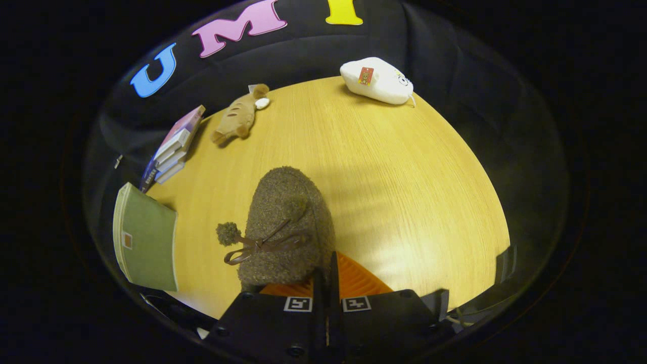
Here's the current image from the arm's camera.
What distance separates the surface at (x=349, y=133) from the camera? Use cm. Maybe 30.6 centimetres.
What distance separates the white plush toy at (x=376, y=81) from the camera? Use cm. Maybe 27.0 centimetres.
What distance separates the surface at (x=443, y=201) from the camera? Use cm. Maybe 20.5 centimetres.
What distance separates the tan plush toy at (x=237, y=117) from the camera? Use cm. Maybe 34.0 centimetres.
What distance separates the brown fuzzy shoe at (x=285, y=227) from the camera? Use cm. Maybe 12.3 centimetres.
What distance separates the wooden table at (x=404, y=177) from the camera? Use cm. Maybe 23.8 centimetres.
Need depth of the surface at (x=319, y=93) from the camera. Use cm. The surface at (x=319, y=93) sits about 41.8 centimetres away.
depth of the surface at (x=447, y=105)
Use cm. The camera is 53.2 centimetres from the surface at (x=447, y=105).
